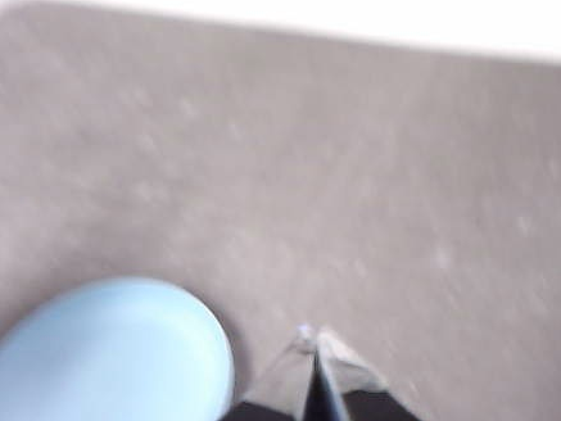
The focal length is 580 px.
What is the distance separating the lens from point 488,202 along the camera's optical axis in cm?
55.1

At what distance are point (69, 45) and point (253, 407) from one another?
2.838ft

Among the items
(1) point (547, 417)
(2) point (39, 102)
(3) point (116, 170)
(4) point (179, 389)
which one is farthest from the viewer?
(2) point (39, 102)

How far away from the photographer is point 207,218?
587 mm

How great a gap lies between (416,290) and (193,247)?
8.52 inches

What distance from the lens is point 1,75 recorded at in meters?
0.829

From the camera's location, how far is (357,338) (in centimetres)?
46.8

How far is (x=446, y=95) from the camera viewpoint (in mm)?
673

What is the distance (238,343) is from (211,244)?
117mm

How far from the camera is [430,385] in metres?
0.429

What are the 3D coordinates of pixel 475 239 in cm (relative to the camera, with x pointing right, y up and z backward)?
(17.9, -2.6, -52.1)

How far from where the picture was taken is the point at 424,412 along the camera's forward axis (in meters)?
0.416

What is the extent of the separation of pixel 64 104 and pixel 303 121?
1.025 feet

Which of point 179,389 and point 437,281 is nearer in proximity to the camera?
point 179,389

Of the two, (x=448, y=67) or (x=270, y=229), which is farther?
(x=448, y=67)

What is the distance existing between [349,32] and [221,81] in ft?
0.620

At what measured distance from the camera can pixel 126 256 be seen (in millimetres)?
566

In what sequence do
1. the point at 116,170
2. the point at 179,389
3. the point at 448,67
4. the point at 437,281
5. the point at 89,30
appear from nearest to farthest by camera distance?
the point at 179,389
the point at 437,281
the point at 116,170
the point at 448,67
the point at 89,30

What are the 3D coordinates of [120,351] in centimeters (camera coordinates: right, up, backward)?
(-13.2, -11.6, -48.3)

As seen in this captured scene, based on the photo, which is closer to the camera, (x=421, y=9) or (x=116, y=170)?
(x=116, y=170)

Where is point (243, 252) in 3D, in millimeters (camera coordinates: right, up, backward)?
(-35, -40, -549)

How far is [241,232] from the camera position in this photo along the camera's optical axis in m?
0.567

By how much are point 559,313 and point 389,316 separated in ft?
0.447
